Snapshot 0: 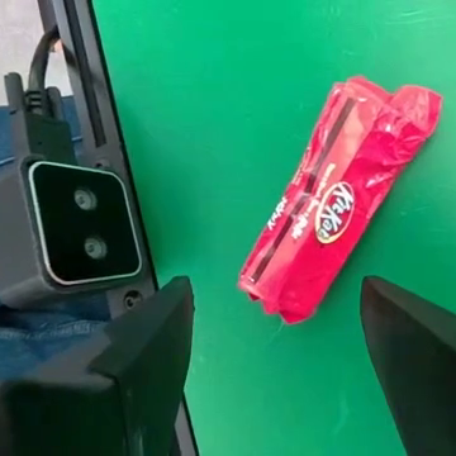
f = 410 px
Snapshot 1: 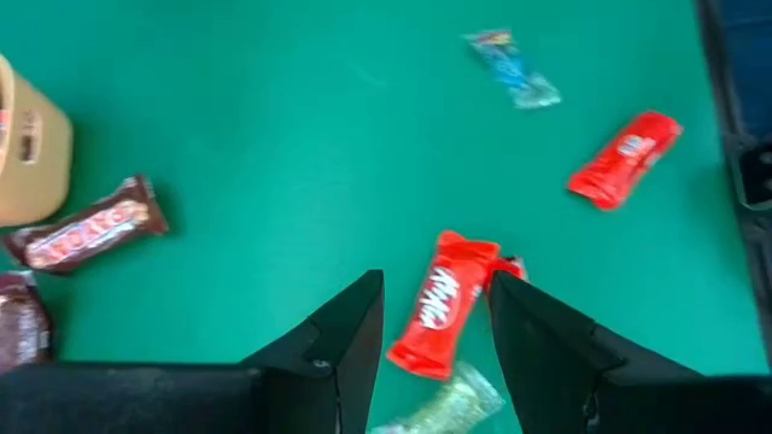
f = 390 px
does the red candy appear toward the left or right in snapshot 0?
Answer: Right.
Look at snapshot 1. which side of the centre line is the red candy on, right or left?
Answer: Right.
